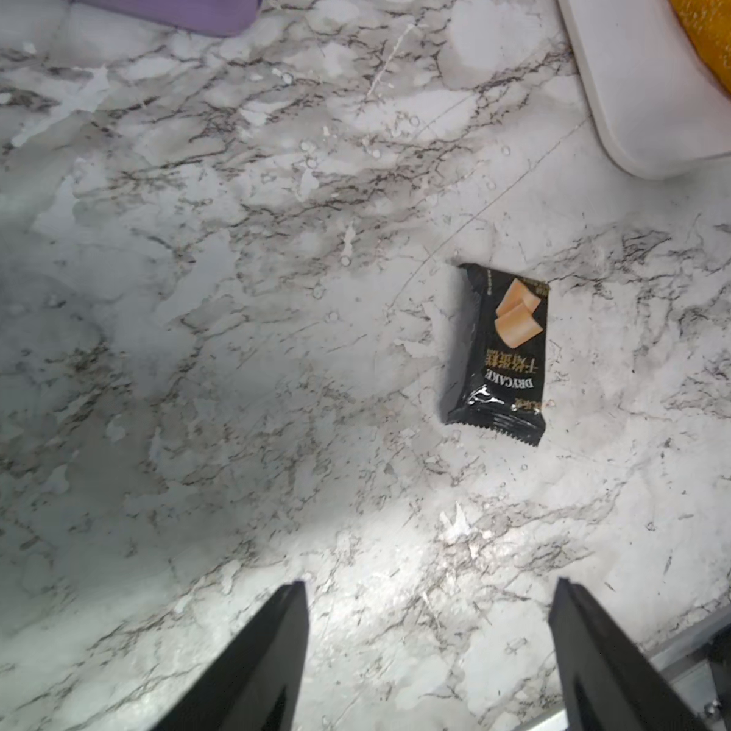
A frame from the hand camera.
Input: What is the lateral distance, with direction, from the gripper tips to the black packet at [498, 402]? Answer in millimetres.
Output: Right 35mm.
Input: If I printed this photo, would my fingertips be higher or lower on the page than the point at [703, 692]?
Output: Higher.
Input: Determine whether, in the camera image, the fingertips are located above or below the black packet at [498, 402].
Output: Below.
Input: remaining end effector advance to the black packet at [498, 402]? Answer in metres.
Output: 0.104m.
